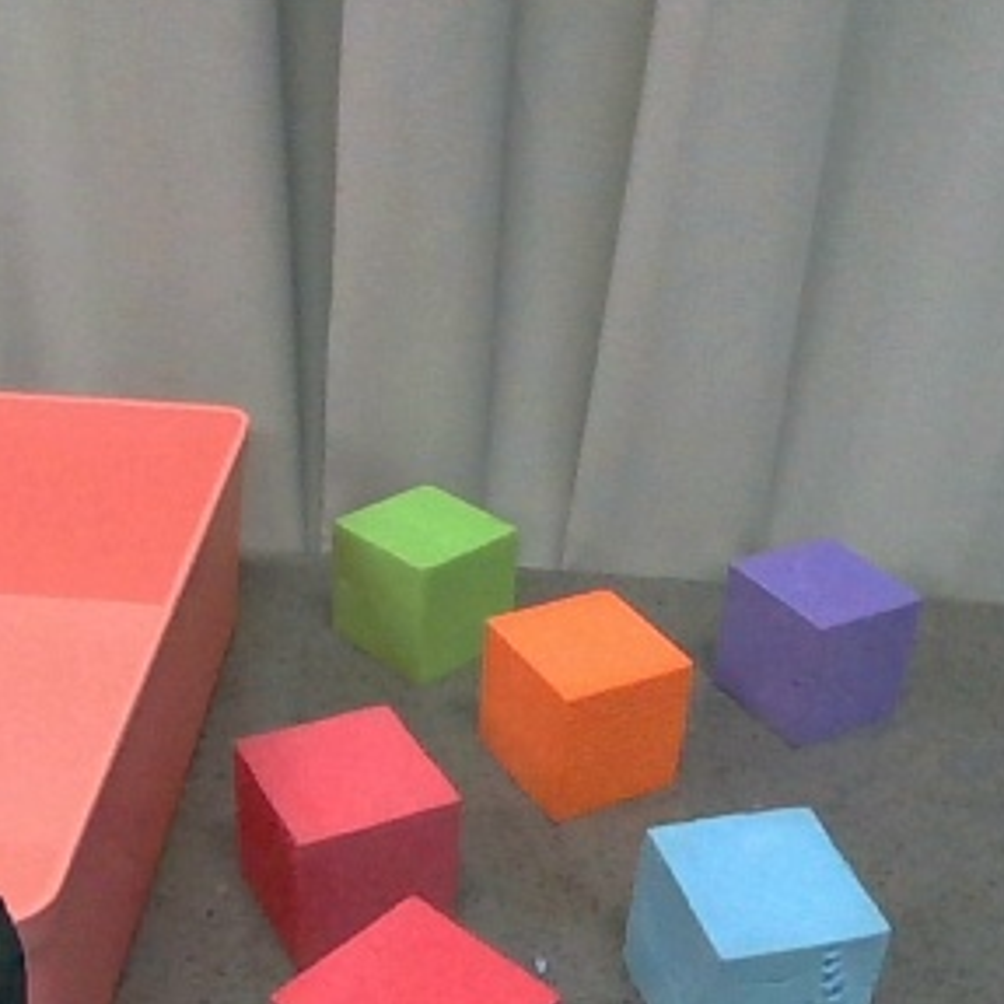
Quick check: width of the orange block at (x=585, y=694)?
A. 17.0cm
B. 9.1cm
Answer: B.
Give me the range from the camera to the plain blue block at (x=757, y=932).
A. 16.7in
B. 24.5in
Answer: A.
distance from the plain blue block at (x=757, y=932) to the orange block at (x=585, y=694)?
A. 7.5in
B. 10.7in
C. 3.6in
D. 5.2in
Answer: D.
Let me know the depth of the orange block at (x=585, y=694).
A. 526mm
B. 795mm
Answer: A.
